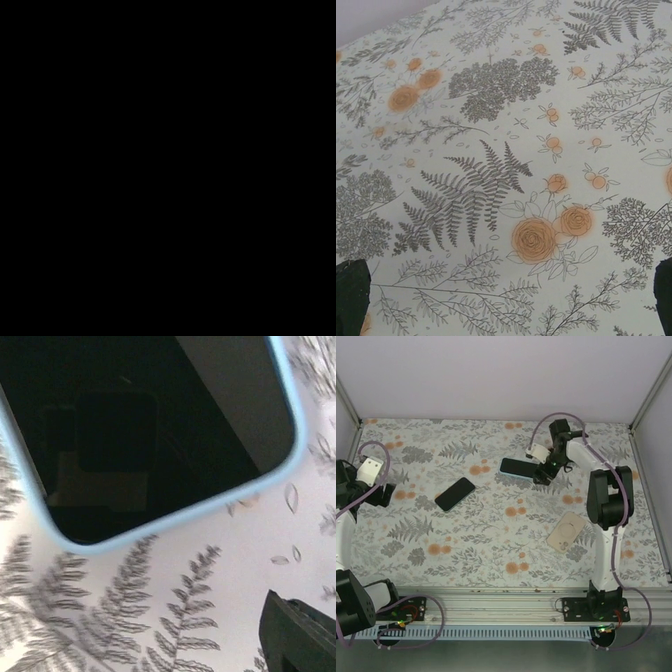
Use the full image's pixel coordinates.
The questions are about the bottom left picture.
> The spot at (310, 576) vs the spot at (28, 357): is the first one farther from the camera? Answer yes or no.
Yes.
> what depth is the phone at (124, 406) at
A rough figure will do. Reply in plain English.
0.11 meters from the camera.
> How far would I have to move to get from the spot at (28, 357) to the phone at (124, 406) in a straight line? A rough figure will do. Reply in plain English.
About 0.03 meters, straight-line.
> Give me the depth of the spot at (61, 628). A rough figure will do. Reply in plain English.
Around 0.12 meters.
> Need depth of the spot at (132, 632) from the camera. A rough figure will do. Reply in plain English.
0.12 meters, roughly.
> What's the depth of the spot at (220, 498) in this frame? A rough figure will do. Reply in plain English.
That's 0.12 meters.
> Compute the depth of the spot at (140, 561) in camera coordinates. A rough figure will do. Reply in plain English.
Its depth is about 0.12 meters.
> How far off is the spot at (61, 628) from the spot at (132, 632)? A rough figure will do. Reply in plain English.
approx 0.02 meters
